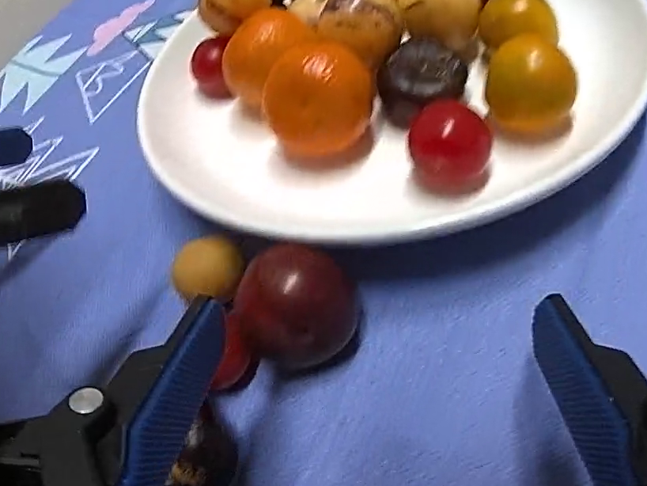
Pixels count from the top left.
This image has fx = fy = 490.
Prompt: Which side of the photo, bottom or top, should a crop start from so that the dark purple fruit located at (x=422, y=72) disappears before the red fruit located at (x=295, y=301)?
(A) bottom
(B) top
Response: (B) top

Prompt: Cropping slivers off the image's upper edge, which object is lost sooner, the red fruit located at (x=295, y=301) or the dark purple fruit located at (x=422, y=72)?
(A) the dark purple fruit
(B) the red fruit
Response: (A) the dark purple fruit

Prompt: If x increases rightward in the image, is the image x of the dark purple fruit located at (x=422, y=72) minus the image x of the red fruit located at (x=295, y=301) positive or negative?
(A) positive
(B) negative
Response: (A) positive

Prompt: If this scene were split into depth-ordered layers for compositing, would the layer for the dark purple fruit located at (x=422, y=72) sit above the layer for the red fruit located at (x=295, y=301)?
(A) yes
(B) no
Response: (B) no

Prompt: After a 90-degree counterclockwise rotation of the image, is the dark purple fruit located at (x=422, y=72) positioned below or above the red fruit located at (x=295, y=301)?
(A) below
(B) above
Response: (B) above

